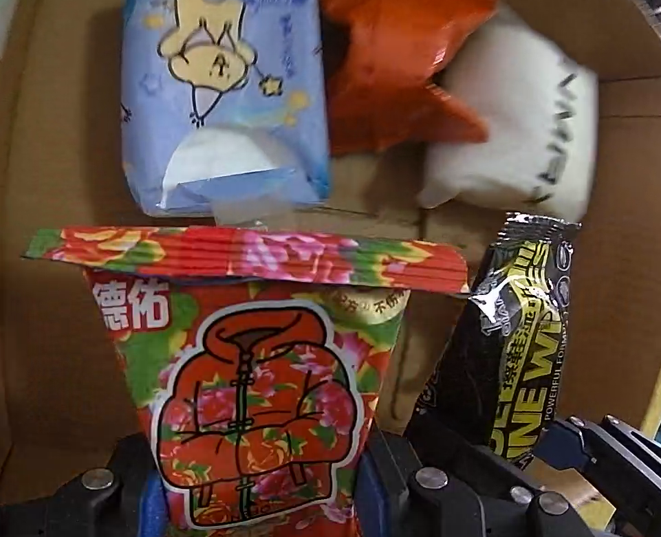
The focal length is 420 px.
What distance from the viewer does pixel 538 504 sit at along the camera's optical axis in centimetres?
6.8

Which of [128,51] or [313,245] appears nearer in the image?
[313,245]

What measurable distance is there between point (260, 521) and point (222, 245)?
67mm

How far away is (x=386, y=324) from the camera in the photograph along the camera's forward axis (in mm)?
82

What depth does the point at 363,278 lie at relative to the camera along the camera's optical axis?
0.235 ft

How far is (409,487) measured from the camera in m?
0.076

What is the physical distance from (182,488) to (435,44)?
18.5 cm

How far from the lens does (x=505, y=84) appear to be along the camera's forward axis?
179 millimetres

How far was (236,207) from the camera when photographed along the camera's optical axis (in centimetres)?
15.4

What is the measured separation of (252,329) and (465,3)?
17.3 centimetres

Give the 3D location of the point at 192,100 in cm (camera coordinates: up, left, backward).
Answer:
(6.2, 4.8, -13.9)

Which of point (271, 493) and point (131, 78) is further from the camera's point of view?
point (131, 78)

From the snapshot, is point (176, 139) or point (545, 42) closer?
point (176, 139)

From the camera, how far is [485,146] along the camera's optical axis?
0.187m

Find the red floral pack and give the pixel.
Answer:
(250, 391)

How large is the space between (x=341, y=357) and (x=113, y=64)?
5.99 inches

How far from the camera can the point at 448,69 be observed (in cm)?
18.7

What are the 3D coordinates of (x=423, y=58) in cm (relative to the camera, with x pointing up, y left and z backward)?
(8.9, -4.3, -16.3)
